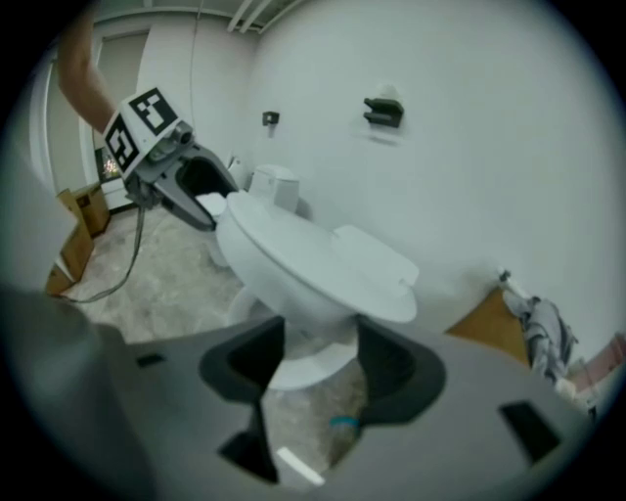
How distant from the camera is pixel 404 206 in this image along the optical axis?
0.623 metres

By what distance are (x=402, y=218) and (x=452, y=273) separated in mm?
348

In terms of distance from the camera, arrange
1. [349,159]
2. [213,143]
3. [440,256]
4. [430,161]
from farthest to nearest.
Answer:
[213,143] > [349,159] > [440,256] > [430,161]

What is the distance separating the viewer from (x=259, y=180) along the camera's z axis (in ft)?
3.164

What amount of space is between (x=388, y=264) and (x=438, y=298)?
0.376 meters

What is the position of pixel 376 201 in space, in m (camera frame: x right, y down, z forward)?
(0.313, -0.239, 0.723)

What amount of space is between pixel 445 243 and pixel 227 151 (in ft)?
8.581

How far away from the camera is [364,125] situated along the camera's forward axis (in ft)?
2.057

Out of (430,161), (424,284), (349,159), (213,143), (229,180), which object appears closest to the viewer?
(229,180)

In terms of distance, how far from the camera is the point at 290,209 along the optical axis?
97.6cm

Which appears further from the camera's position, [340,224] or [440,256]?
[340,224]

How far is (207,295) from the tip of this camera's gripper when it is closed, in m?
0.970

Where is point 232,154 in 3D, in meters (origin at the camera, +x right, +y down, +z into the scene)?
(-0.980, -1.078, 1.410)

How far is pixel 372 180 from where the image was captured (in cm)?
70.3

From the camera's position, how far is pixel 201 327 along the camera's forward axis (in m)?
0.609

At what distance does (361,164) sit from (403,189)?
0.876 feet

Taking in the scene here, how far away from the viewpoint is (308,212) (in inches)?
45.35

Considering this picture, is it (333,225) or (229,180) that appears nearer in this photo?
(229,180)

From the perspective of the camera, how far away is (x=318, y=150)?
899 millimetres

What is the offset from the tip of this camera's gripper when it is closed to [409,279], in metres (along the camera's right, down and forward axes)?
(0.355, 0.070, 0.385)

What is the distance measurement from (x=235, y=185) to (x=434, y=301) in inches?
35.92

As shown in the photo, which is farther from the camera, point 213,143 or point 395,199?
point 213,143

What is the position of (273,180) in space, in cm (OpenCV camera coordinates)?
(-26.8, -41.2, 85.1)

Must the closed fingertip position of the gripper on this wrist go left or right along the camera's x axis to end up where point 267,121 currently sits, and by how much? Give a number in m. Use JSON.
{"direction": "left", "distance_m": 0.459}

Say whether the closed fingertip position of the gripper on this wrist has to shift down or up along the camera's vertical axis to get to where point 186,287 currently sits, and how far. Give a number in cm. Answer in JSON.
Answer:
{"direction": "down", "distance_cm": 21.0}

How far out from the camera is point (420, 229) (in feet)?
1.952

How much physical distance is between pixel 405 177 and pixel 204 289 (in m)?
1.283
